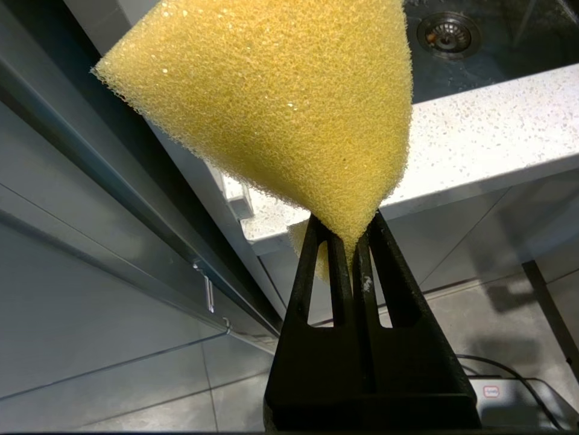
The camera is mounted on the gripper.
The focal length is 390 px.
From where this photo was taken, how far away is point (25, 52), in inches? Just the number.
6.2
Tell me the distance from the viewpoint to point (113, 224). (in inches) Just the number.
9.3
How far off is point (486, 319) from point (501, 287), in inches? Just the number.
4.0
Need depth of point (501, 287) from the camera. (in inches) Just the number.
41.5
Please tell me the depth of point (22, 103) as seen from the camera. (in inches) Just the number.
6.5
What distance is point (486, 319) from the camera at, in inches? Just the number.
40.7
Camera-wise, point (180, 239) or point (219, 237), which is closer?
point (180, 239)
